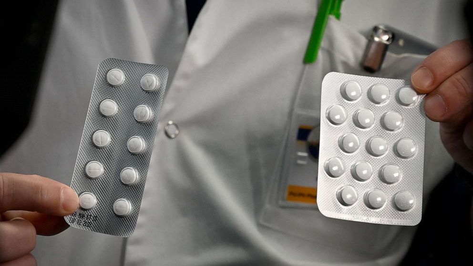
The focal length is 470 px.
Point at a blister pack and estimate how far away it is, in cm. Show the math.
Pixel: (117, 145)
Opposite edges: (99, 231), (135, 62)
Size in the image = sqrt((135 - 99)**2 + (231 - 62)**2) = 173 px
True size ~ 9.2 cm
Distance from the camera = focal length * true size / size in the image = 470 * 9.2 / 173 = 25.0 cm
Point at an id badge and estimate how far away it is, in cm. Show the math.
Pixel: (302, 147)
Opposite edges: (294, 207), (310, 65)
Size in the image = sqrt((310 - 294)**2 + (207 - 65)**2) = 143 px
True size ~ 9.7 cm
Distance from the camera = focal length * true size / size in the image = 470 * 9.7 / 143 = 31.9 cm
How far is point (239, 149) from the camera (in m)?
0.329
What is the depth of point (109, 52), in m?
0.310
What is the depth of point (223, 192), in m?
0.324
